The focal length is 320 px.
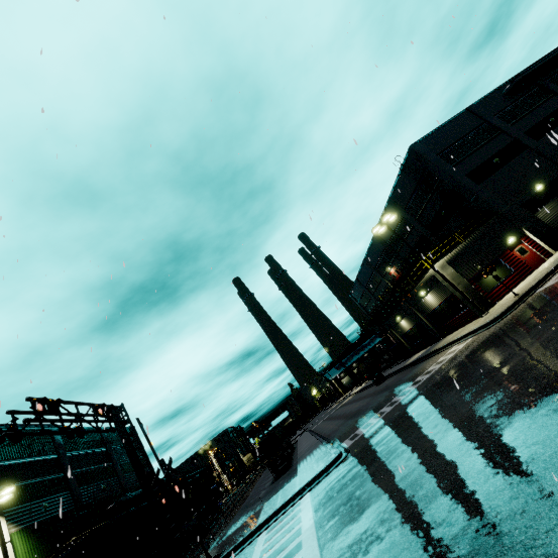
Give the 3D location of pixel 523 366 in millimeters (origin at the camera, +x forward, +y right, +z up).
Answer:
(9651, 6909, -2451)

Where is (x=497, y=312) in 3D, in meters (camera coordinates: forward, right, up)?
(20.47, 13.29, -1.94)

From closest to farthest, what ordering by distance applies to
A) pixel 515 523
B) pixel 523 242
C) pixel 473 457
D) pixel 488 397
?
pixel 515 523, pixel 473 457, pixel 488 397, pixel 523 242

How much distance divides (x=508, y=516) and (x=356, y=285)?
59.0 meters

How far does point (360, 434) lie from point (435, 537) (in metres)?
14.9

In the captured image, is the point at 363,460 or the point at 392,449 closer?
the point at 392,449

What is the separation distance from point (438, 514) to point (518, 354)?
23.6 ft

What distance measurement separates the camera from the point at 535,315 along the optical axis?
14133 millimetres

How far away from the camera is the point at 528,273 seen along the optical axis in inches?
1012

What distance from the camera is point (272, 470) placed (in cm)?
3854

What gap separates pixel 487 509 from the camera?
5.23 metres

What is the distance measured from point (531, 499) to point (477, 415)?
4.54m

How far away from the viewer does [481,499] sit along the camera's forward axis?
5547 millimetres

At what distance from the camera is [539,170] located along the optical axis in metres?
29.5

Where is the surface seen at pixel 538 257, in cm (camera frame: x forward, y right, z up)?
(2631, 2032, 179)

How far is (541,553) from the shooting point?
153 inches

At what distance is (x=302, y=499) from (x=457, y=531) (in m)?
11.9

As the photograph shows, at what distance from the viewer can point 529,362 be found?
959 cm

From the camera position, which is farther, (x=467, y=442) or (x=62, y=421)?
(x=62, y=421)

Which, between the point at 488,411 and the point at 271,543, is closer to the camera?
the point at 488,411

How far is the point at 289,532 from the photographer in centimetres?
1212

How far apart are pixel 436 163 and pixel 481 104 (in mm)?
9932

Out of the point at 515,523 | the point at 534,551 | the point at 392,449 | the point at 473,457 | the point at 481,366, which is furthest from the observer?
the point at 481,366
